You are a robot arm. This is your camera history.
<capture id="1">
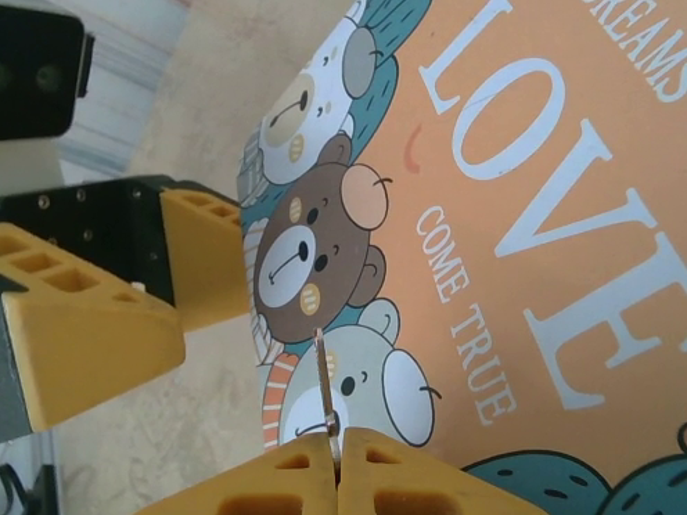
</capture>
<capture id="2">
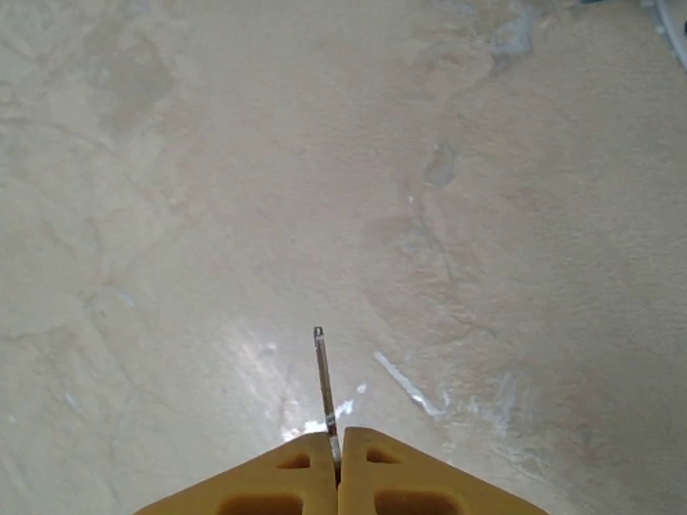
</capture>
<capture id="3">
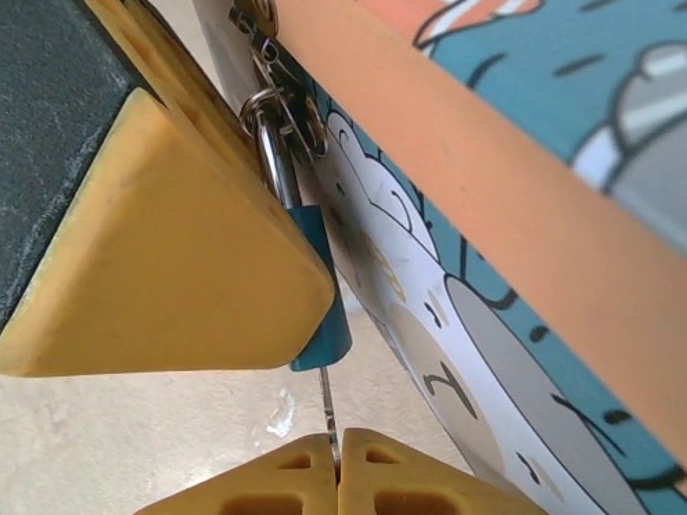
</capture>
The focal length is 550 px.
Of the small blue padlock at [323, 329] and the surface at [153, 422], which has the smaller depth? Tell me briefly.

The small blue padlock at [323, 329] is nearer the lens.

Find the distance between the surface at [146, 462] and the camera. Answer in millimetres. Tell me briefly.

Looks like 189 mm.

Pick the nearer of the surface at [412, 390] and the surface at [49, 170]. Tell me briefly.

Pretty sure it's the surface at [49, 170].

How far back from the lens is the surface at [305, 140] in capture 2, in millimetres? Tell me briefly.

It's 189 mm away.

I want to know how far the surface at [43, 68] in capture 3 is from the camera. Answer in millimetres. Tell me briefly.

Its depth is about 57 mm.

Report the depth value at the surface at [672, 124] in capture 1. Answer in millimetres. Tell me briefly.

It's roughly 79 mm from the lens.

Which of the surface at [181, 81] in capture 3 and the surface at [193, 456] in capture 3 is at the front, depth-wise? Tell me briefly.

Pretty sure it's the surface at [181, 81] in capture 3.

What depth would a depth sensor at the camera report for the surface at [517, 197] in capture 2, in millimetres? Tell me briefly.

It's roughly 153 mm from the lens.

